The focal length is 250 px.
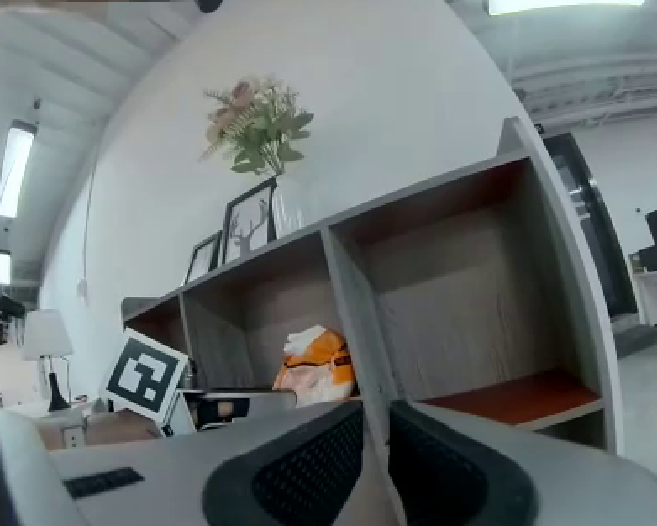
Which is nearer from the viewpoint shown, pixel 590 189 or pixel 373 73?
pixel 373 73

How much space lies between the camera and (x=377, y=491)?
35.6 centimetres

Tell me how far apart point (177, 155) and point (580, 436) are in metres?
1.212

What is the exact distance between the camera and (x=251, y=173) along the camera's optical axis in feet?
1.956

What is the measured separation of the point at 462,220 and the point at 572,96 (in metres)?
3.420

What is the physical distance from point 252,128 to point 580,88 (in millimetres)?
3534

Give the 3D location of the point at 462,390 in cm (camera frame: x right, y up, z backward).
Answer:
(19.9, -19.7, -32.3)

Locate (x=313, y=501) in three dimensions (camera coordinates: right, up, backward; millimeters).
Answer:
(-9, -80, -67)

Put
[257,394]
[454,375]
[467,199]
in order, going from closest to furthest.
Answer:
1. [257,394]
2. [467,199]
3. [454,375]

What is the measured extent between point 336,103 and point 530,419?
2.075 ft

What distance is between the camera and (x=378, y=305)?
401 mm

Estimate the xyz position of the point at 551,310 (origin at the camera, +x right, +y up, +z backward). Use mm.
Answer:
(303, -62, -260)

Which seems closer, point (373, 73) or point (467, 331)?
point (467, 331)

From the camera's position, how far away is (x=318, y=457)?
72mm

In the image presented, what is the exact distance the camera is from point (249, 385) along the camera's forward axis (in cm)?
49.6

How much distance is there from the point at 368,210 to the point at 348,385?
0.208m

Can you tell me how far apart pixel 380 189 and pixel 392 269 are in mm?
143

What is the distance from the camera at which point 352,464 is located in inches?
3.50

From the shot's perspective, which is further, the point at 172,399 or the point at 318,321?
the point at 318,321

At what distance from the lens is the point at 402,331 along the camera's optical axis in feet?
1.251

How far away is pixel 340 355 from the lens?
0.293 meters

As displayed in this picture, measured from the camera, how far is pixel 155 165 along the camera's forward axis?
0.884 m

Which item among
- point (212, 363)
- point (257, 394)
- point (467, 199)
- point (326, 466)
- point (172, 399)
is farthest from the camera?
point (212, 363)
